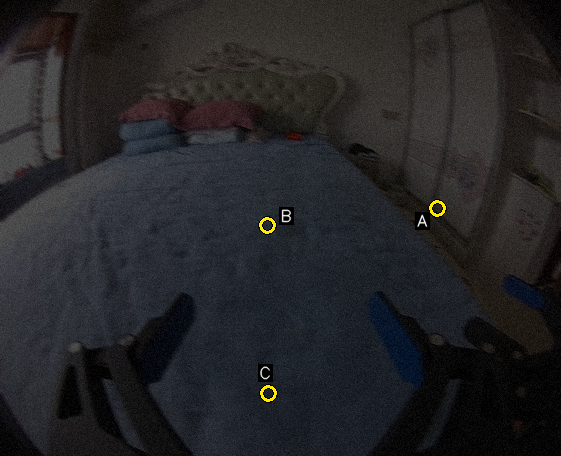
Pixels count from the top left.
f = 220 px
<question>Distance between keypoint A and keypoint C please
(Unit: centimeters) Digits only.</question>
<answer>186.3</answer>
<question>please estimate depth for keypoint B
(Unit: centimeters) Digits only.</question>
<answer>37.9</answer>
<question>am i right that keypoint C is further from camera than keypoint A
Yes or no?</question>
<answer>No.</answer>
